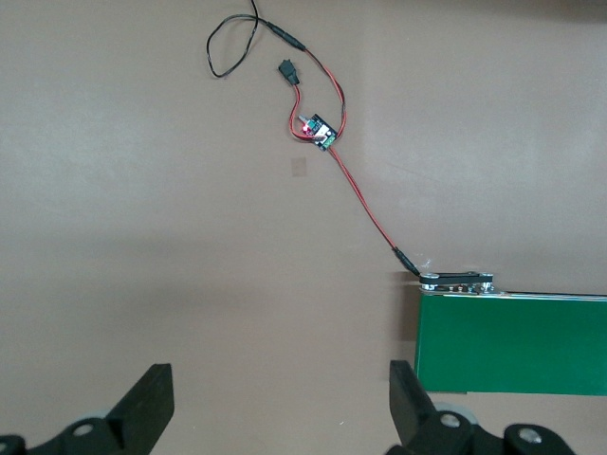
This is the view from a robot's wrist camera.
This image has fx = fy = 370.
Seen from the camera, the point at column 82, row 433 lies at a depth of 10.1 cm.
The point at column 12, row 118 sits 56.1 cm from the camera.
The point at column 291, row 140 appears at a camera distance of 57.6 cm.
The distance between the camera and the point at column 486, row 268 comes out to 60.5 cm.
Measured from the camera, the point at column 545, row 85 is 57.3 cm away.
The point at column 467, row 140 appears at a camera distance of 58.0 cm.
